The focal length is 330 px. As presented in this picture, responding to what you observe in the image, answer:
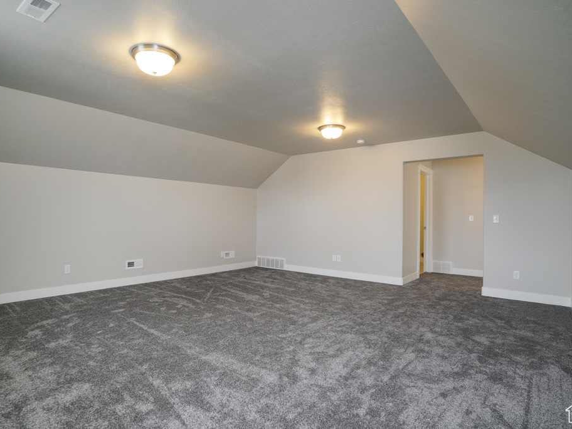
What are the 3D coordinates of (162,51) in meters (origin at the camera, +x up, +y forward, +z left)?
(1.27, 2.55, 0.97)

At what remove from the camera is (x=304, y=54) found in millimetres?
2665

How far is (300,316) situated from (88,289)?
133 inches

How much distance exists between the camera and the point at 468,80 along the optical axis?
2873mm

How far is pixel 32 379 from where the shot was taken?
89.3 inches

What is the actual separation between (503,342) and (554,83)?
2333mm

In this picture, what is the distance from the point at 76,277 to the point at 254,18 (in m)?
4.59

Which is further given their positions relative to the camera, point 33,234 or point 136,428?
point 33,234

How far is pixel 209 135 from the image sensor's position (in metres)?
5.41

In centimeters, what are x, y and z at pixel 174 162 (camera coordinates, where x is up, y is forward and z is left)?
(90, 568, 193)

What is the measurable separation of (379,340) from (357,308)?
3.75 feet

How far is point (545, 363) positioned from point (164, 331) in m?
3.38

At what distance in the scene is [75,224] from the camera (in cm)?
486

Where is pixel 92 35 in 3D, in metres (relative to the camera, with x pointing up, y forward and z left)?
(1.30, 2.35, 1.41)

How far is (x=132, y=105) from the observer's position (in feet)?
12.9

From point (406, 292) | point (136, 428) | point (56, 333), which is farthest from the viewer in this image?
point (406, 292)

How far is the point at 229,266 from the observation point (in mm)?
7168

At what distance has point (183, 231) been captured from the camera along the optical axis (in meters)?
6.29

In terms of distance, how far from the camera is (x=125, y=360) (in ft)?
8.62

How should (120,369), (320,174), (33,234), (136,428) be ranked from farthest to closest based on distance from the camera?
1. (320,174)
2. (33,234)
3. (120,369)
4. (136,428)

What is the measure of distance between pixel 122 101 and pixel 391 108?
3165 millimetres

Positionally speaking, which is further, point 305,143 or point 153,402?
point 305,143

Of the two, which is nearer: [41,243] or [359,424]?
[359,424]
